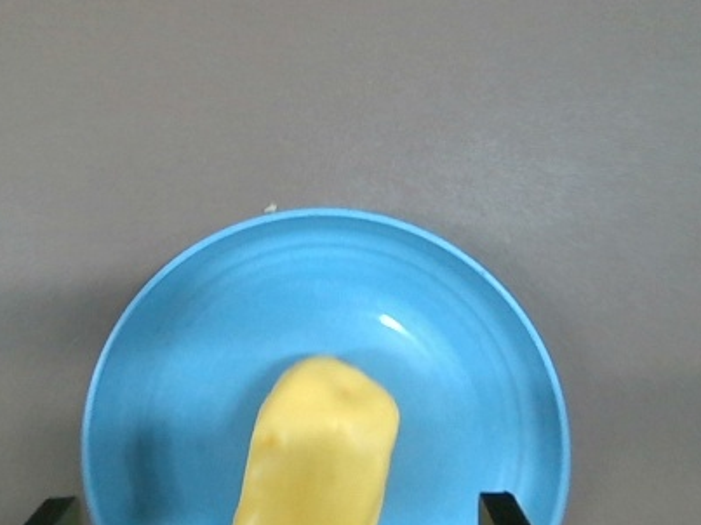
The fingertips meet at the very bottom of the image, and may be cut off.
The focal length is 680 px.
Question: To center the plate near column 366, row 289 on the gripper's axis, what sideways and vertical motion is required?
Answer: The gripper should go 1.1 in to the right and 1.4 in up.

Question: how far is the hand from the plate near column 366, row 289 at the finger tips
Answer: I'd put it at 5.3 in.

